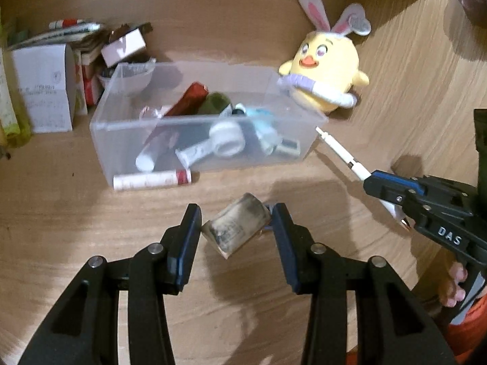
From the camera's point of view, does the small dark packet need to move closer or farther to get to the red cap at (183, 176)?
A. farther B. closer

A. farther

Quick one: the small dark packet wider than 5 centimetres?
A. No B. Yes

A. No

